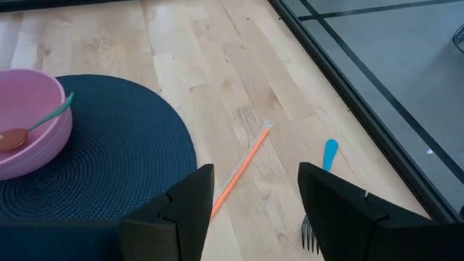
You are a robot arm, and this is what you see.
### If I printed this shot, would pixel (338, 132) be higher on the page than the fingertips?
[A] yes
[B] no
[A] yes

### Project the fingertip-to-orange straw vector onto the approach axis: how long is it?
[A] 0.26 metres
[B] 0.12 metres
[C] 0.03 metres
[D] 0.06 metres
[A] 0.26 metres

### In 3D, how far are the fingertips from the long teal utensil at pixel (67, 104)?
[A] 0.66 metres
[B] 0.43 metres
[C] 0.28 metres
[C] 0.28 metres

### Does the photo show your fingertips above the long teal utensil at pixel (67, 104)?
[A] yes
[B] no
[B] no

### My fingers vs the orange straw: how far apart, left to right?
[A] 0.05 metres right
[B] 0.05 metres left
[A] 0.05 metres right

